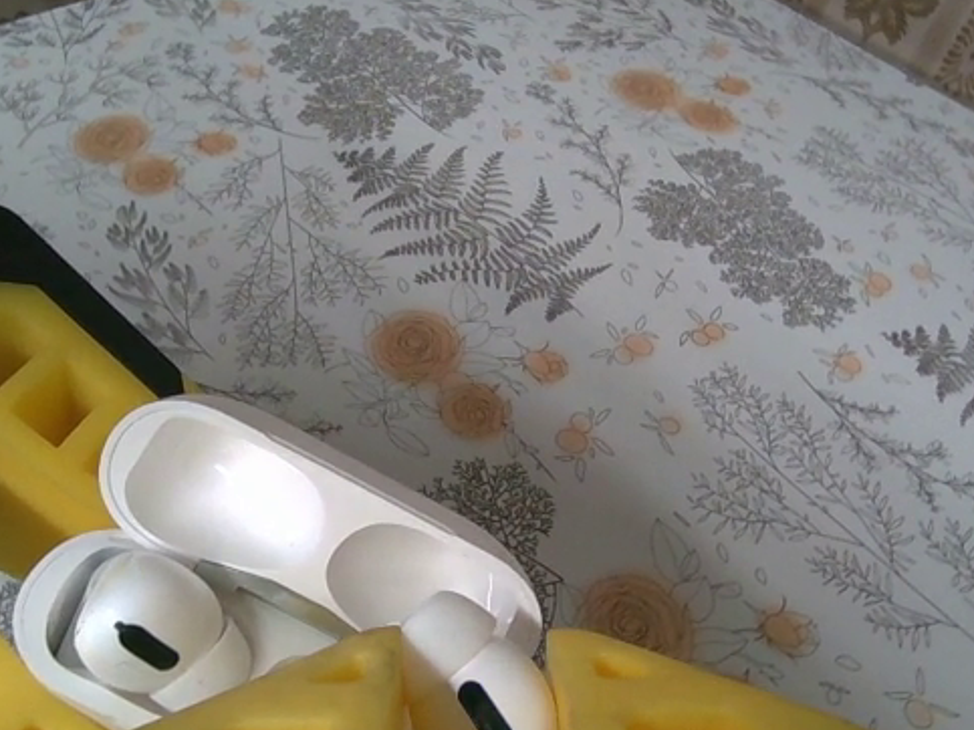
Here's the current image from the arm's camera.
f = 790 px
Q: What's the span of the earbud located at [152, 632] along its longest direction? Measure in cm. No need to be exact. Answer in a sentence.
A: The physical length of the earbud located at [152, 632] comes to roughly 2 centimetres.
